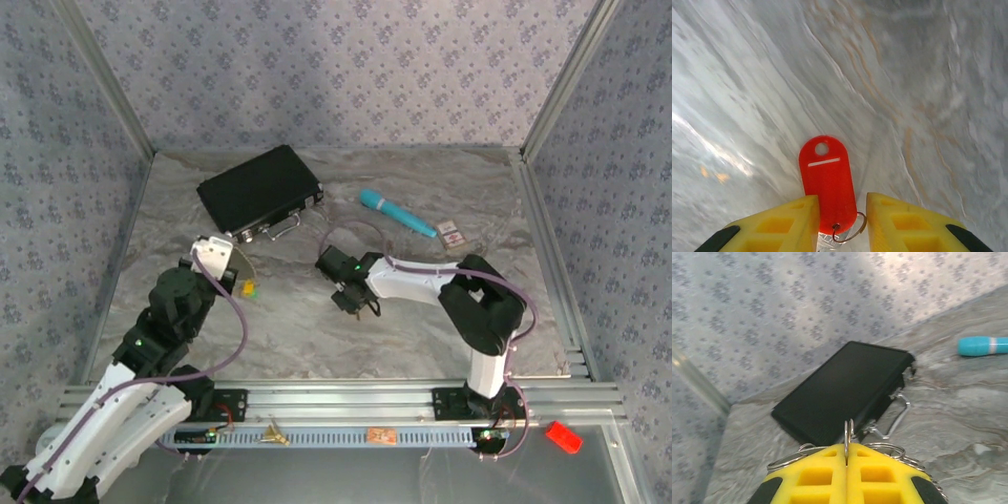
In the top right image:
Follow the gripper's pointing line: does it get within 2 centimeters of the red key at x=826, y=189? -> yes
